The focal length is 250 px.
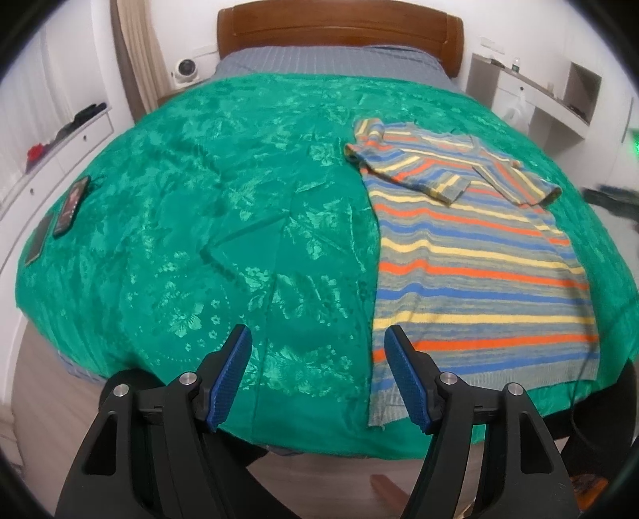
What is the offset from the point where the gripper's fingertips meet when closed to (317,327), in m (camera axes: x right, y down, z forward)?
(0.000, 0.017, 0.065)

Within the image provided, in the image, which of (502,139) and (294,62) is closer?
(502,139)

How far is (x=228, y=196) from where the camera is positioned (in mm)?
290

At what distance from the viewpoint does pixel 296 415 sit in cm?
15.3

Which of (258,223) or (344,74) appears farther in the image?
(344,74)

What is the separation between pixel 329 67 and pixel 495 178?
1.10 meters

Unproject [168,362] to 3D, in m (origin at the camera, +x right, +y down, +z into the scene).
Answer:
(-0.129, 0.084, 0.171)

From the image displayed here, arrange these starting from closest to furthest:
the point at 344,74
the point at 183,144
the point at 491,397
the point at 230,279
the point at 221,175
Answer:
the point at 491,397 < the point at 230,279 < the point at 221,175 < the point at 183,144 < the point at 344,74

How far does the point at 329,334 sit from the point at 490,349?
0.15 m

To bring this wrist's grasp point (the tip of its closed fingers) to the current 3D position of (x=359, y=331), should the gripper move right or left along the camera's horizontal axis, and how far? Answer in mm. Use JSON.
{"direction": "right", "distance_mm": 33}

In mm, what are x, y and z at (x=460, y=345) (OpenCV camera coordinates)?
(123, 71, 179)

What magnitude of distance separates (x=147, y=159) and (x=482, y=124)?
0.88m

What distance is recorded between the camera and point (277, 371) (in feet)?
0.57

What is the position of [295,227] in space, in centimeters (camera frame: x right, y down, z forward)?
(-2.4, -3.9, 25.7)

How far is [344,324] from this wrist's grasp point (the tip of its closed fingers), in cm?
7.1

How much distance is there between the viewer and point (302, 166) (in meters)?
0.33

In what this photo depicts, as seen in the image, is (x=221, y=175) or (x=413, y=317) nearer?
(x=413, y=317)

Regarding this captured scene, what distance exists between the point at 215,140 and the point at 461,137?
1.649 ft

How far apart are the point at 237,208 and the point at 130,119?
6.844ft

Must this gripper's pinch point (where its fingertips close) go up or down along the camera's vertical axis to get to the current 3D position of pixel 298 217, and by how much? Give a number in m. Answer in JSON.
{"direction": "up", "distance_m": 0.086}

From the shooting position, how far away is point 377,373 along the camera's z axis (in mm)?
170

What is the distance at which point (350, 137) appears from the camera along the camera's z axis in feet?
1.27

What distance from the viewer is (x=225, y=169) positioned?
1.082 ft

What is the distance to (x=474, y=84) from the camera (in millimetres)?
1223

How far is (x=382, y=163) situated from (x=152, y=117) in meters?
0.81

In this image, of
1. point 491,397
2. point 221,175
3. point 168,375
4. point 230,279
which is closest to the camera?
point 491,397

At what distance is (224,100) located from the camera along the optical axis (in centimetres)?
60.2
